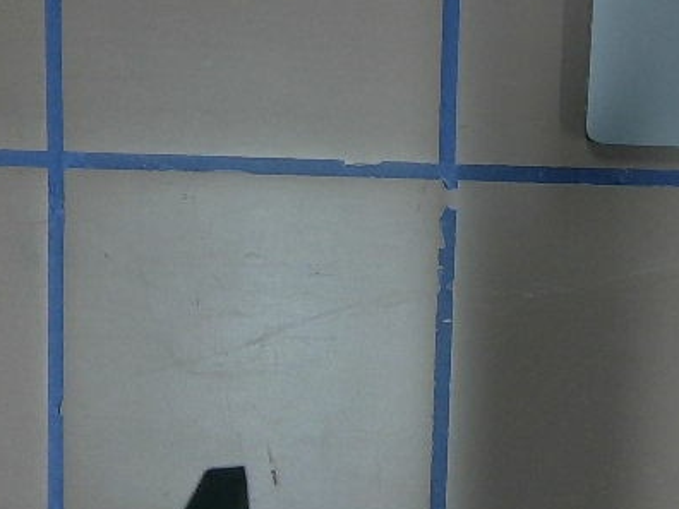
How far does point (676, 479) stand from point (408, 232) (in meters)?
0.225

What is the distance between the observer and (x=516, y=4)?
0.448m

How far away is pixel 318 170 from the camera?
48.0 centimetres

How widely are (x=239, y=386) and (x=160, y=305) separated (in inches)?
2.74

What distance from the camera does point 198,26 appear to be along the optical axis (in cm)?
47.6

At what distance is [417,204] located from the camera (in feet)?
1.559

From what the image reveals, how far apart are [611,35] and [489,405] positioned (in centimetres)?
23.4

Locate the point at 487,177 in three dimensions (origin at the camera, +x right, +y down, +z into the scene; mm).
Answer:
(89, -46, 467)

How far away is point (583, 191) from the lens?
46.0 cm

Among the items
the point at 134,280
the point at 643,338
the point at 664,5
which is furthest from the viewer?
the point at 134,280

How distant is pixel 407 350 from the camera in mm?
491

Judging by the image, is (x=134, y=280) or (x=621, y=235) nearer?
(x=621, y=235)

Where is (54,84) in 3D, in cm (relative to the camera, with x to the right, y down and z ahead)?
(-17.1, -10.3, 49.4)

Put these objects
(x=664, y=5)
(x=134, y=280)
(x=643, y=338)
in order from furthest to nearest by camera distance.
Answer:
(x=134, y=280), (x=643, y=338), (x=664, y=5)

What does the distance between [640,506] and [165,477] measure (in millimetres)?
296

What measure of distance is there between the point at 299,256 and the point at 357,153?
72mm

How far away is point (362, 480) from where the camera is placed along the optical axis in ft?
1.667

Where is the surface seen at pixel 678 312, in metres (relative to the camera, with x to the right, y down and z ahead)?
(0.204, 0.036, 0.464)

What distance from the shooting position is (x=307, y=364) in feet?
1.643

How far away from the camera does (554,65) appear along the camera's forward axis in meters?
0.451

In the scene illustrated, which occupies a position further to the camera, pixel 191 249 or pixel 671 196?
pixel 191 249

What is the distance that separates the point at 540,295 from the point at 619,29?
0.539ft

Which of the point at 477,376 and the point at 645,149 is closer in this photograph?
the point at 645,149
